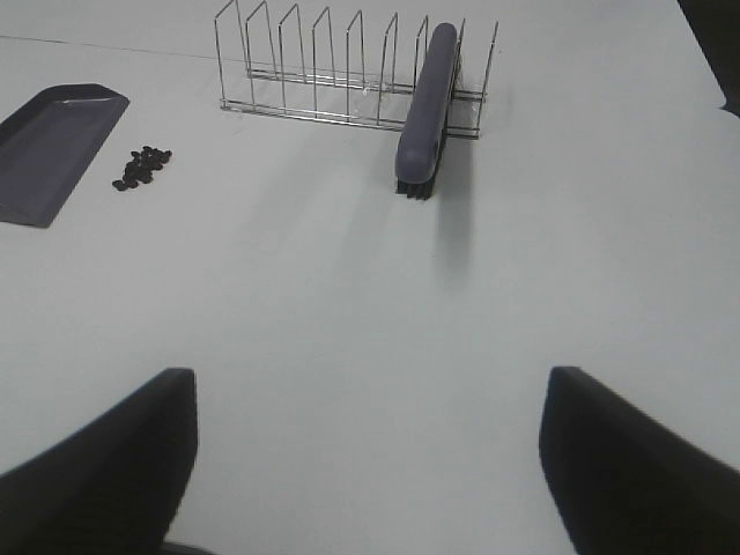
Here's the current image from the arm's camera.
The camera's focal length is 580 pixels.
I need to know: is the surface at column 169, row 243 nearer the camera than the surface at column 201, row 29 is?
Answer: Yes
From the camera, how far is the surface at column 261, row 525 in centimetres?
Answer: 34.7
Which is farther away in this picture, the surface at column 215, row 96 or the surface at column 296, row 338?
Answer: surface at column 215, row 96
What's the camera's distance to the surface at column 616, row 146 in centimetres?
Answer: 62.6
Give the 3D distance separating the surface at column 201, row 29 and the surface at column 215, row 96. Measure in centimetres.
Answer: 18.6
